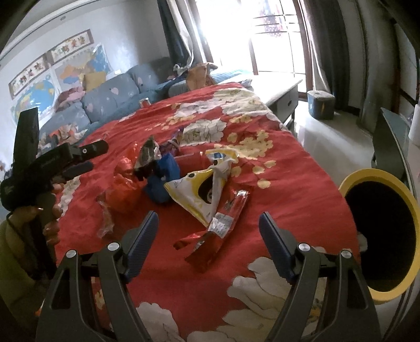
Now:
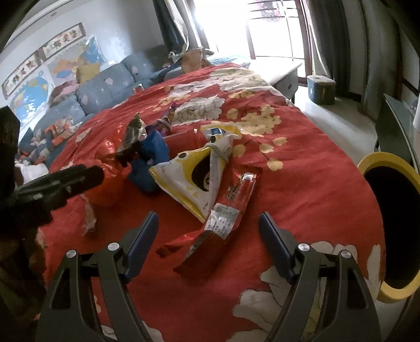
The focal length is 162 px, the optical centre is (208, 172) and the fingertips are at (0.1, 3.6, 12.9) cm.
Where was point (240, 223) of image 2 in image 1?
[234, 227]
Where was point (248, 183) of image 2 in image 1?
[242, 198]
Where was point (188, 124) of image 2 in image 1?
[194, 145]
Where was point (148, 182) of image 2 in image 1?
[161, 195]
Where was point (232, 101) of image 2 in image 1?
[232, 125]
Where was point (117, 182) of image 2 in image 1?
[136, 194]
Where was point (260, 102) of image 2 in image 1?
[257, 127]
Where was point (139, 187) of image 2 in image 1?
[153, 198]
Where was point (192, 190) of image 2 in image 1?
[198, 202]
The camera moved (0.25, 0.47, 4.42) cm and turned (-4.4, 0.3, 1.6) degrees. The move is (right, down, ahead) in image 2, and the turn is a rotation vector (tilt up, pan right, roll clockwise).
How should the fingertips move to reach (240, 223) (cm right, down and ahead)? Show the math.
In image 1: (234, 227)
Lens distortion: too large to triangulate
Estimated depth ≈ 12.0 cm
Right of the camera ≈ 2.5 cm
Down from the camera ≈ 3.9 cm
Offset = (right, down, depth) - fingertips = (2.5, 3.9, 12.0) - (0.1, 3.6, 12.9) = (2.4, 0.3, -0.9) cm
If I closed now, would that point be between the fingertips? maybe
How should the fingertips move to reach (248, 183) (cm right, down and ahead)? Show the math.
In image 1: (242, 198)
Lens distortion: small
Corrected for the turn = (242, 198) rotated by (4.4, -0.3, -1.6) degrees = (241, 184)
Disparity in x = 241 - 248 = -7 px, too small to triangulate
Estimated depth ≈ 13.4 cm
Right of the camera = (x - centre x) × depth / focal length = (248 - 208) × 13.4 / 162 = 3.3 cm
Down from the camera = (y - centre y) × depth / focal length = (183 - 172) × 13.4 / 162 = 0.9 cm
Offset = (right, down, depth) - fingertips = (3.3, 0.9, 13.4) - (0.1, 3.6, 12.9) = (3.2, -2.7, 0.5) cm
If I closed now, would that point be between the fingertips? no
